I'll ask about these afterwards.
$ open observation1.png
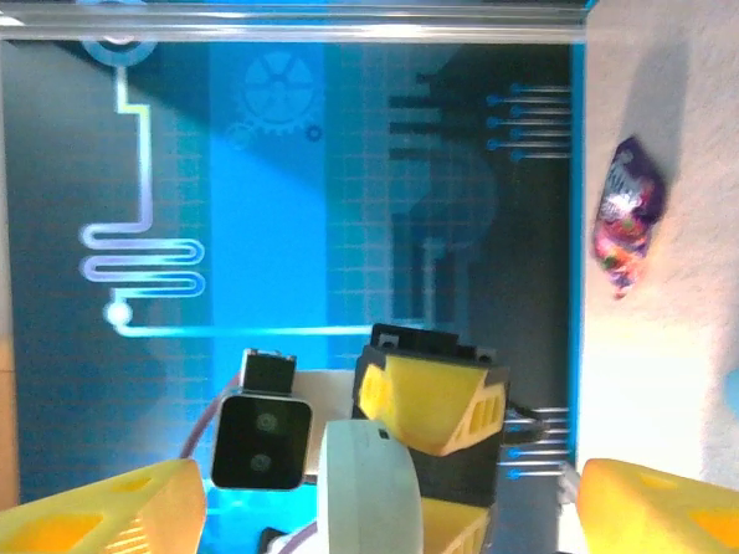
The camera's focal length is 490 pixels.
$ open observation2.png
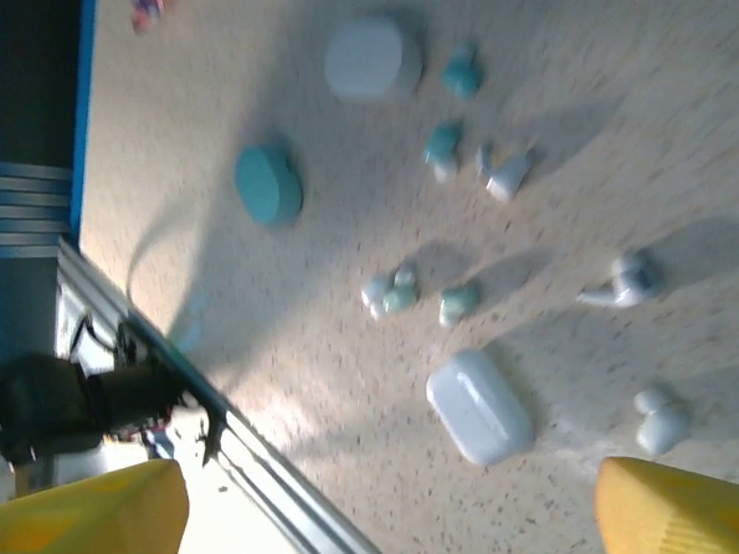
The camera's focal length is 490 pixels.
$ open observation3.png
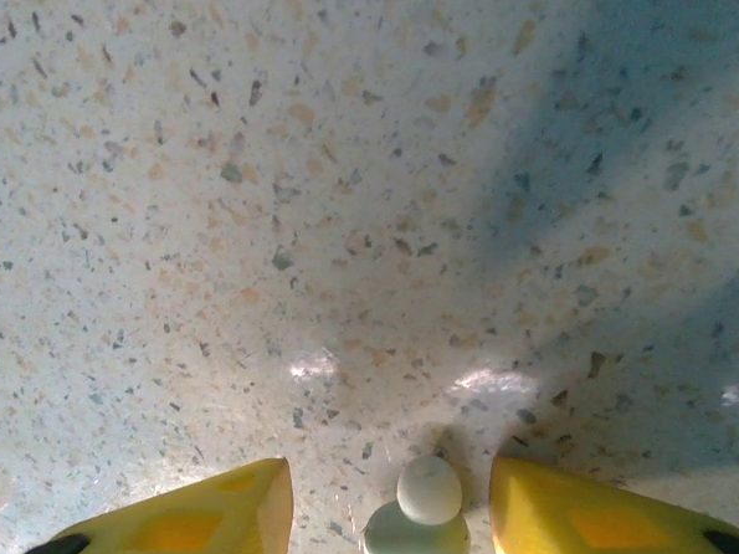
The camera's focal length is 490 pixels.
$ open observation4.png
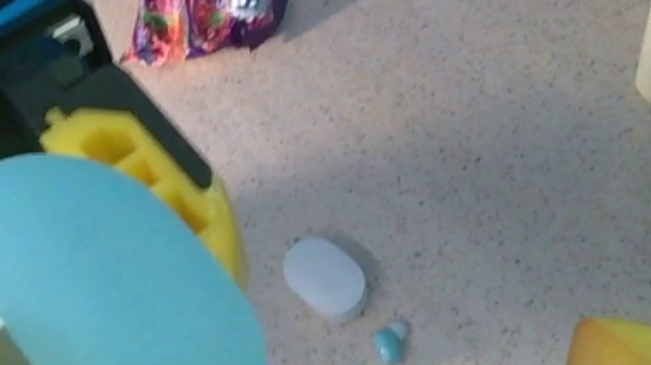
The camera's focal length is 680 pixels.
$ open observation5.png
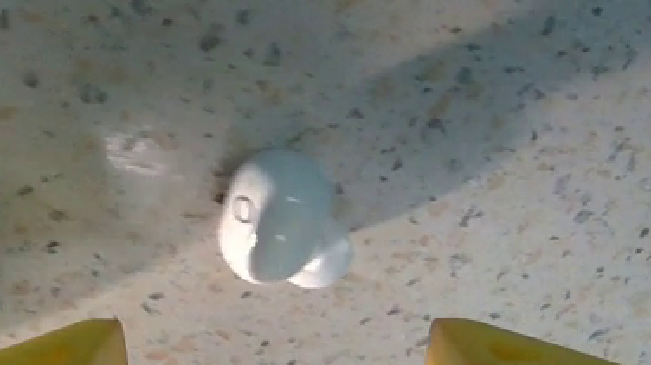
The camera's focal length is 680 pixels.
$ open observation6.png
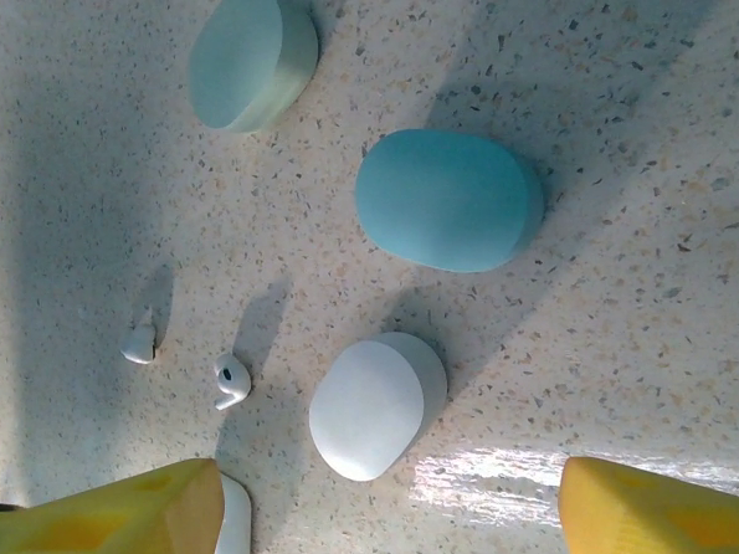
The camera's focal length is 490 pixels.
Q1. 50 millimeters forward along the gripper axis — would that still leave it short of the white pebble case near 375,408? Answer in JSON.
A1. {"estimate": true}

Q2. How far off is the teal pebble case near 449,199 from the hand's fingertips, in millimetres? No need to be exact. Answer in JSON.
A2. {"estimate_mm": 84}

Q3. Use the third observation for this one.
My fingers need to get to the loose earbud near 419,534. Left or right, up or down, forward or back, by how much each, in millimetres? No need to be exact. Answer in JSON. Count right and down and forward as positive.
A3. {"right_mm": 5, "down_mm": 3, "forward_mm": -9}

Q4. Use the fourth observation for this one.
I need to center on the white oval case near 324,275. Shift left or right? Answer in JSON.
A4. {"estimate": "right"}

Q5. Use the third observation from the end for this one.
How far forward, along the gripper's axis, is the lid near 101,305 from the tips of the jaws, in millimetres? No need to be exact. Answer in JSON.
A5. {"estimate_mm": 11}

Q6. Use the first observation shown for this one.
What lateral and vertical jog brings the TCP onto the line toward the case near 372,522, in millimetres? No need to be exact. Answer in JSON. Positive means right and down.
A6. {"right_mm": -4, "down_mm": 30}

